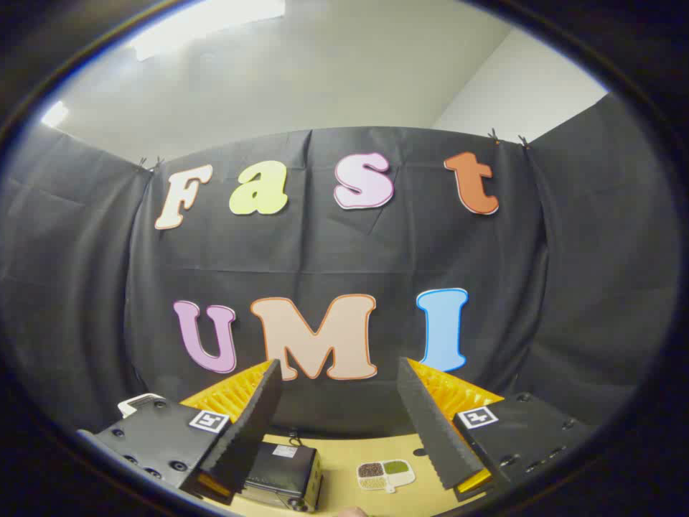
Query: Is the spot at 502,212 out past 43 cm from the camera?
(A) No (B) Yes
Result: (B)
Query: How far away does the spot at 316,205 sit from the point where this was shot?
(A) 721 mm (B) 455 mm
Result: (A)
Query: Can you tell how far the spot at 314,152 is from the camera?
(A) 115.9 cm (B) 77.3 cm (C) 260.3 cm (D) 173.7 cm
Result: (B)
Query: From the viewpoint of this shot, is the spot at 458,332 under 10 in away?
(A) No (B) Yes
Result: (A)
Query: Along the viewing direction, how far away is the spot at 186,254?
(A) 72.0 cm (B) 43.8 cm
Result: (A)
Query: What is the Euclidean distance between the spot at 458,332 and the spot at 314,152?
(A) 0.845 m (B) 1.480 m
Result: (A)
